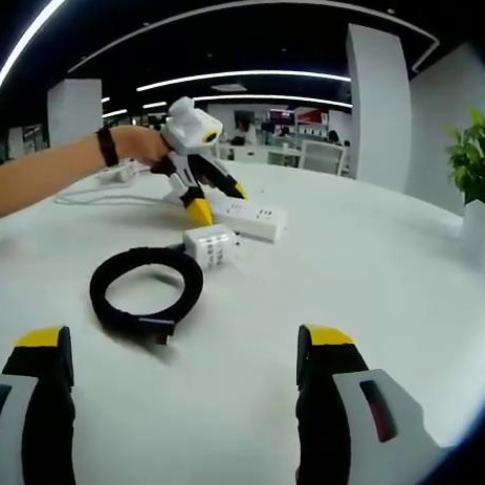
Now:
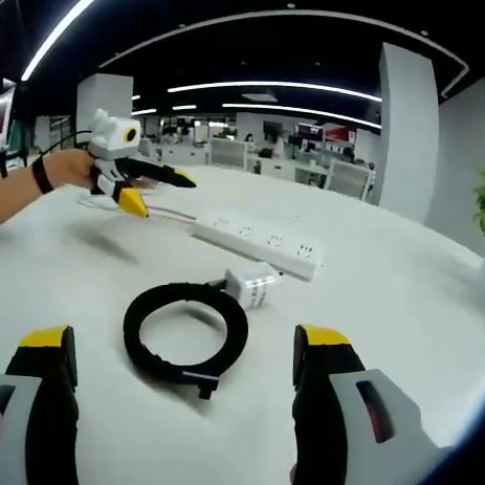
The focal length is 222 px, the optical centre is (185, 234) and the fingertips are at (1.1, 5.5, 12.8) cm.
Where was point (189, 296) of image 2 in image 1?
[150, 261]
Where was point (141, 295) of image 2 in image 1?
[105, 263]
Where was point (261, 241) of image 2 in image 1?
[221, 210]
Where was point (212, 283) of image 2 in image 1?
[171, 247]
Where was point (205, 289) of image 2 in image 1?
[164, 252]
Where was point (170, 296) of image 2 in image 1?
[132, 262]
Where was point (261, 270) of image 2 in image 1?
[216, 230]
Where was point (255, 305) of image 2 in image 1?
[213, 263]
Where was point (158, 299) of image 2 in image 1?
[121, 265]
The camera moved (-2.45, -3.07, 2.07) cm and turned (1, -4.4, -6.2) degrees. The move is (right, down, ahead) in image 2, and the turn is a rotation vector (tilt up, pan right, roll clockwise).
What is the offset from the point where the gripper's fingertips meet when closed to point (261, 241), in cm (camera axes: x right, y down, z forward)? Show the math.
Same point in image 1: (221, 210)
Lens distortion: small
With the camera's turn undone = (221, 210) rotated by (-1, 4.4, 6.2) degrees = (241, 219)
Shift in y = 219 - 241 = -22 px
Pixels from centre = 219 - 234 = -15 px
Depth = (focal length * move down - pixels from centre * move ahead) / shift = (222 * (-3.07) - (-15) * 2.07) / (-22) = (-681.54 - (-31.05)) / (-22) = -650.49 / (-22) = 29.6 cm
Right of the camera ~ 10.5 cm
Down from the camera ~ 0.9 cm
Offset = (right, down, depth) - fingertips = (10.5, 0.9, 29.6) - (1.1, 5.5, 12.8) = (9.4, -4.6, 16.8) cm
If I closed now, would that point be between the fingertips? no
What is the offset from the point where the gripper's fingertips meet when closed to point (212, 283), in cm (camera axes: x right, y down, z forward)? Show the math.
Same point in image 1: (171, 247)
Lens distortion: small
With the camera's turn undone = (171, 247) rotated by (-1, 4.4, 6.2) degrees = (186, 250)
Shift in y = 250 - 283 = -33 px
Pixels from centre = 250 - 234 = 16 px
Depth = (focal length * move down - pixels from centre * move ahead) / shift = (222 * (-3.07) - 16 * 2.07) / (-33) = (-681.54 - 33.12) / (-33) = -714.66 / (-33) = 21.7 cm
Right of the camera = (x - centre x) * depth / focal length = (212 - 185) * 21.7 / 222 = 2.6 cm
Down from the camera = (y - centre y) * depth / focal length = (283 - 234) * 21.7 / 222 = 4.8 cm
Offset = (right, down, depth) - fingertips = (2.6, 4.8, 21.7) - (1.1, 5.5, 12.8) = (1.5, -0.7, 8.9) cm
If I closed now, would that point be between the fingertips? no
